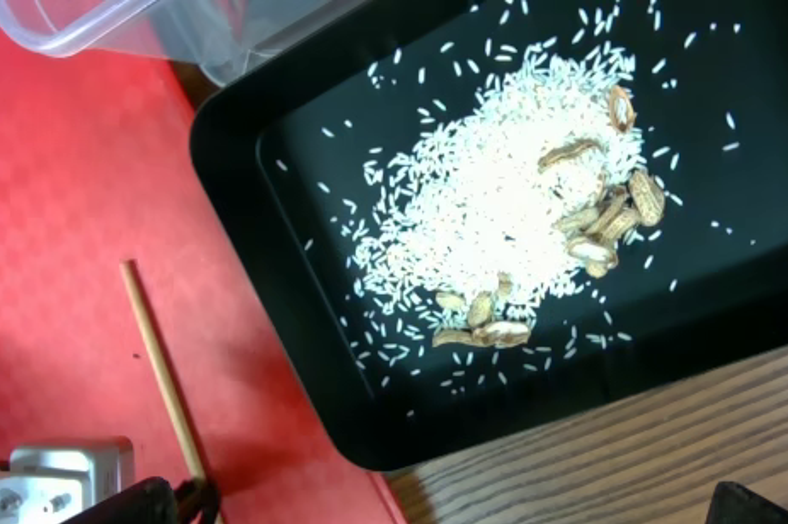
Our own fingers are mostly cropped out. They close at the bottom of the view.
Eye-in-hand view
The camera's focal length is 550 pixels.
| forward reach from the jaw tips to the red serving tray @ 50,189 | 23 centimetres. |
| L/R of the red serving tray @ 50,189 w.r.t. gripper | Left. |
